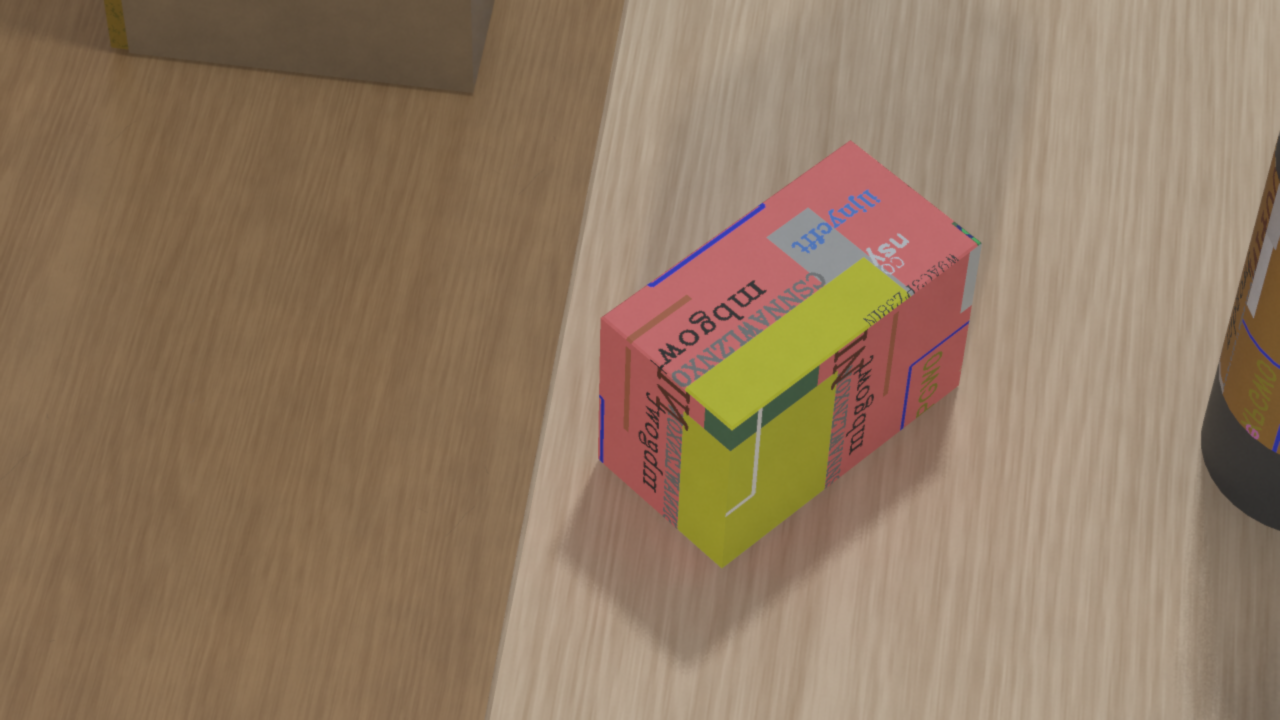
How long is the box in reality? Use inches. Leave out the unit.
5.7
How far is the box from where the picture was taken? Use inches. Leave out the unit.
42.0
